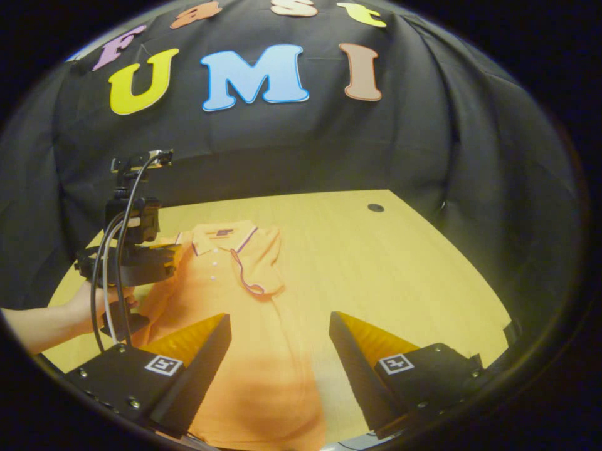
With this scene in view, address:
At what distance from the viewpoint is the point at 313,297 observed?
1.036ft

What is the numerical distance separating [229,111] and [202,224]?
403mm

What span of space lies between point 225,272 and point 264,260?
8.1 centimetres

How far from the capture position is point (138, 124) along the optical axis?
0.431 meters

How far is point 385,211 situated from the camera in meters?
0.584

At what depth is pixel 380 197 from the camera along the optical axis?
67.3 cm

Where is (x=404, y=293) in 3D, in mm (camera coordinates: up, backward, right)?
(-139, -315, 195)

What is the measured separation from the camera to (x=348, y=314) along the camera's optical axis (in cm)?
28.5

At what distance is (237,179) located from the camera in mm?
614

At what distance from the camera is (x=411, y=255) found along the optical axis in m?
0.405

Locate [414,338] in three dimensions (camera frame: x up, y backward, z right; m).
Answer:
(-0.199, -0.231, 0.187)

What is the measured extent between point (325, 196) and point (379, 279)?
39.1 cm

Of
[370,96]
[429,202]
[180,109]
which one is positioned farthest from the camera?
[429,202]

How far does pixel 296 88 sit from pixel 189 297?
2.248 feet

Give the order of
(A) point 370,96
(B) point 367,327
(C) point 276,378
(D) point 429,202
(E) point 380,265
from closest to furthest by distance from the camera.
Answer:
(B) point 367,327 < (C) point 276,378 < (E) point 380,265 < (A) point 370,96 < (D) point 429,202

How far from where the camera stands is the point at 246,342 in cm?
23.2

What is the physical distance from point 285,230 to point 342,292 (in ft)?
0.744

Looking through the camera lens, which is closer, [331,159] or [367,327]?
[367,327]

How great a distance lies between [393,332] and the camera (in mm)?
247

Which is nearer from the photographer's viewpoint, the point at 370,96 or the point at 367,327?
the point at 367,327

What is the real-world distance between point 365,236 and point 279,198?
31.7cm

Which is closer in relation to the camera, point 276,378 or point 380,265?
point 276,378

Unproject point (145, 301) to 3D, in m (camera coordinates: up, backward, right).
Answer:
(-0.155, -0.253, -0.273)
